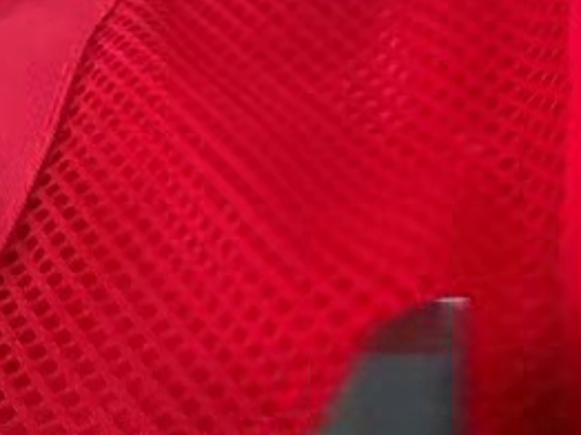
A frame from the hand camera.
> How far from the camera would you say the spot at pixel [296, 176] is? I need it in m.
0.137 m
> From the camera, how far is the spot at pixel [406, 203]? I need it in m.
0.124 m
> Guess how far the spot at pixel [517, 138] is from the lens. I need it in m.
0.120 m
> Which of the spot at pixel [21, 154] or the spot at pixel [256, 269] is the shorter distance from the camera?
The spot at pixel [256, 269]
